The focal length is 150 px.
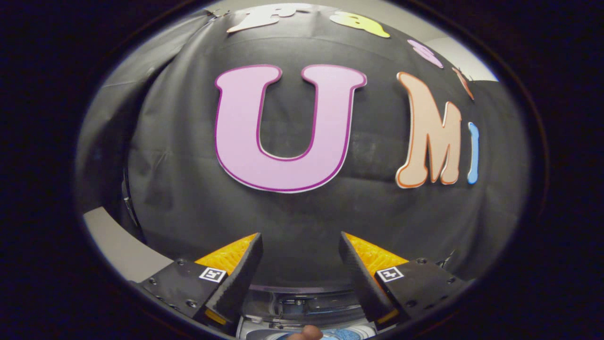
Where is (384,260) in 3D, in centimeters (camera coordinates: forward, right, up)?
(8.3, 5.6, -6.8)

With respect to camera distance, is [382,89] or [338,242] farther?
[338,242]

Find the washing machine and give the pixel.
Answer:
(302, 307)

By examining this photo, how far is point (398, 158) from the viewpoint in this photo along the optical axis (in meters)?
0.266

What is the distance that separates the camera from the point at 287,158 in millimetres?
270

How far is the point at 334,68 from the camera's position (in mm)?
227

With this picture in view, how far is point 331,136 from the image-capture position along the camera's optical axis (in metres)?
0.255

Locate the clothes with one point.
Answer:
[342,334]

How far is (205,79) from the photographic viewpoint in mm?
241

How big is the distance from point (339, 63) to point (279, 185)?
31.1cm

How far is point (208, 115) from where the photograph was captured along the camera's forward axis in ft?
0.862

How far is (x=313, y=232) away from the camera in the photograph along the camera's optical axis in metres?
0.302

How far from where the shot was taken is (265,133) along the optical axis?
26.5cm

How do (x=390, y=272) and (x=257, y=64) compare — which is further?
(x=257, y=64)

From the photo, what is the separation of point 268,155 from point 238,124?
0.094 metres

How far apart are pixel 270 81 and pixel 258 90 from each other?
3.2cm

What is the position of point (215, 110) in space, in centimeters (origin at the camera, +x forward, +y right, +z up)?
(26.1, -19.2, 16.0)

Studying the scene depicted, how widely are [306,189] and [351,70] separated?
28.7 cm
